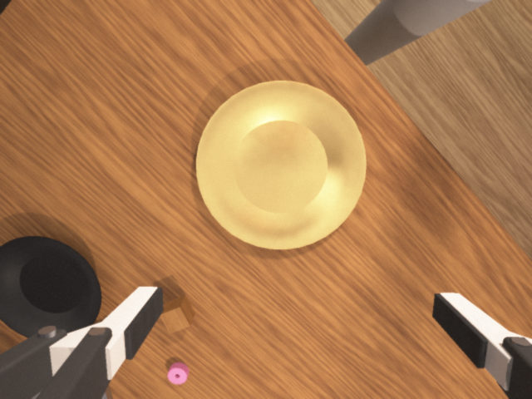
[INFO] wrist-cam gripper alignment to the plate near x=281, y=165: Left by 0.1 cm; up by 3.0 cm
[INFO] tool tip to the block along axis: 29.0 cm
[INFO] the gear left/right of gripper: Left
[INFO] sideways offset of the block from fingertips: Left by 13.8 cm
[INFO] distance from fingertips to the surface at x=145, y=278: 39.2 cm
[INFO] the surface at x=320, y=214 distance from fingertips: 31.0 cm
